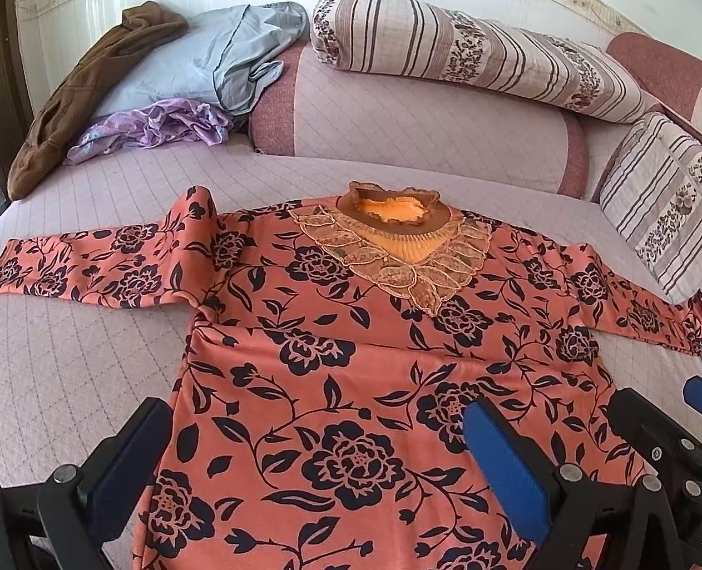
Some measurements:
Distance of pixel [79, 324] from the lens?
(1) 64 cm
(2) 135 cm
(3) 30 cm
3
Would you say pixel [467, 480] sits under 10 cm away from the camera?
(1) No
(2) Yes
1
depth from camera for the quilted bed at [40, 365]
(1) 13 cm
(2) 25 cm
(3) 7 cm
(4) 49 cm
2
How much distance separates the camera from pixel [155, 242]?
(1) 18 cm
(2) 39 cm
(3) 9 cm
2
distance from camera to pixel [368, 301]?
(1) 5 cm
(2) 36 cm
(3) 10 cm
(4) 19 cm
2
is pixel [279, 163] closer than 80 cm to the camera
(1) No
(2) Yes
2
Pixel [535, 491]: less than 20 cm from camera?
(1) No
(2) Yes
2
